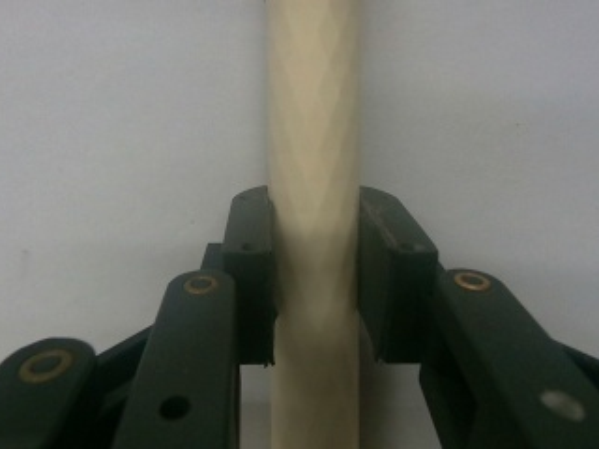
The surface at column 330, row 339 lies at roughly 0.086 metres from the camera.
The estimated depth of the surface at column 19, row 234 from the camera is 0.114 metres.
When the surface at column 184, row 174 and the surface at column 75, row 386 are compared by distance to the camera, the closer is the surface at column 75, row 386.
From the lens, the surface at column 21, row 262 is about 0.113 metres away.
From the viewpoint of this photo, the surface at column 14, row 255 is 0.114 metres away.
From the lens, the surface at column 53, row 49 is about 0.118 metres away.
